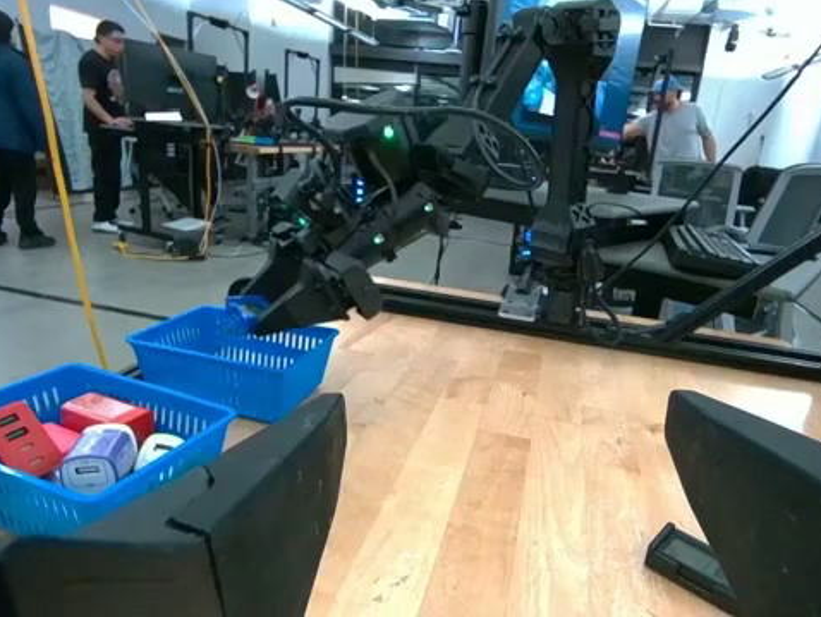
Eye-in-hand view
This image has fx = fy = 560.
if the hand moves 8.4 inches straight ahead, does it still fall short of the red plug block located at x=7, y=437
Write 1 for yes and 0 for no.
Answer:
0
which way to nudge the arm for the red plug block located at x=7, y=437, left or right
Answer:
left
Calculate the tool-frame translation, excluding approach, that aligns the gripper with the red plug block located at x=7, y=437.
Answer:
left 10.3 inches and down 4.6 inches
